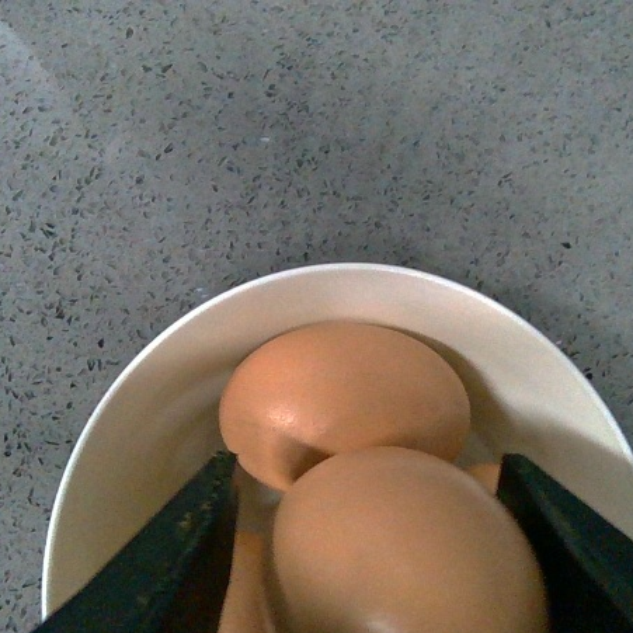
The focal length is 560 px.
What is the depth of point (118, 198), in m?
0.169
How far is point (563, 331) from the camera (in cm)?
16.9
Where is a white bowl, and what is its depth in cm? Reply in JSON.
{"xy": [152, 431], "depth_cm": 12.0}
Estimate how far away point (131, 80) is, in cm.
18.1
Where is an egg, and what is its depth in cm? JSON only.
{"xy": [336, 386], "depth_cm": 11.4}
